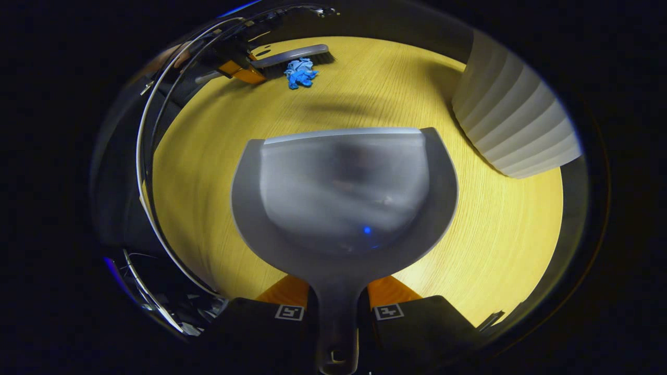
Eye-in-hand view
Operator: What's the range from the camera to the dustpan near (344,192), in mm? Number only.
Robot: 141
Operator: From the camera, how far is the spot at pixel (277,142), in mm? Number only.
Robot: 151
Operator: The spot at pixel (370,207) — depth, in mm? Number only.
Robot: 136
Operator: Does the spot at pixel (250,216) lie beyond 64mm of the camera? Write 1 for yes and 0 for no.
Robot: 1
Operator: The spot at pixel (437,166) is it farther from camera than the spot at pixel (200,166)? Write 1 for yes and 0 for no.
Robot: 0
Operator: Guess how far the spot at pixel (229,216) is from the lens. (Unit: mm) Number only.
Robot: 174
